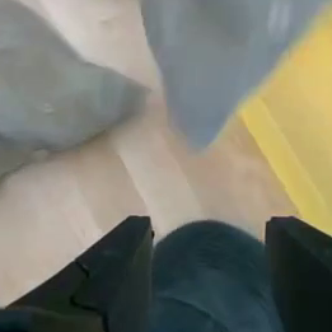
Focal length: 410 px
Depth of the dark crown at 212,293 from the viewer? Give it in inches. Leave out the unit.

13.0

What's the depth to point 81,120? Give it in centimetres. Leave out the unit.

35.9

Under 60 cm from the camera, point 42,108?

Yes.

